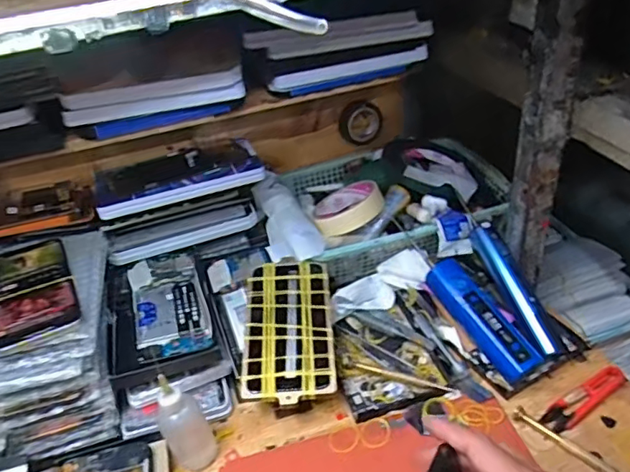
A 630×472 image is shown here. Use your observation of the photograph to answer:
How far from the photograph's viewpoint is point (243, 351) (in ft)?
1.708

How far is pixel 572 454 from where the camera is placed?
0.446 meters

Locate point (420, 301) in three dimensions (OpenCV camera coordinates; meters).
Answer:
(0.113, 0.070, 0.584)

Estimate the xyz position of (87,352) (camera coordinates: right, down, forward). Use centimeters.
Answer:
(-19.1, 9.8, 45.7)

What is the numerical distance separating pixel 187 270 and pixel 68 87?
0.216m

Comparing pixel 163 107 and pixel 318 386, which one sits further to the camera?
pixel 163 107

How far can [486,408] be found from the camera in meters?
0.481

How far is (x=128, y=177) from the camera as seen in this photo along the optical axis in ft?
1.983

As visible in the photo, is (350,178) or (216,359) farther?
(350,178)

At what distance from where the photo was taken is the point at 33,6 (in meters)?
0.249

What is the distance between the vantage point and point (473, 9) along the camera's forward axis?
0.586m

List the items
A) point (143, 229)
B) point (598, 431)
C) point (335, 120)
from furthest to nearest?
point (335, 120) → point (143, 229) → point (598, 431)

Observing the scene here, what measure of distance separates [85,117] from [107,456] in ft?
1.033

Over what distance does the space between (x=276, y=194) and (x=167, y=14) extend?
1.182 ft

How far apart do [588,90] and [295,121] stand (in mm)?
341

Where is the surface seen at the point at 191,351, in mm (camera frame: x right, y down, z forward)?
(-114, 107, 505)

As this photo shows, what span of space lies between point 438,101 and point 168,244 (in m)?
0.553

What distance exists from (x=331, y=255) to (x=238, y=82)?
0.661 feet

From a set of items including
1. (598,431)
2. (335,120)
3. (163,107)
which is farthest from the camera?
(335,120)

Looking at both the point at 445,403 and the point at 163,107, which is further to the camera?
the point at 163,107

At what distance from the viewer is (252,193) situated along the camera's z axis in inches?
27.05

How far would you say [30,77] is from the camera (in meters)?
0.503

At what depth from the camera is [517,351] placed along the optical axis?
49.3 centimetres
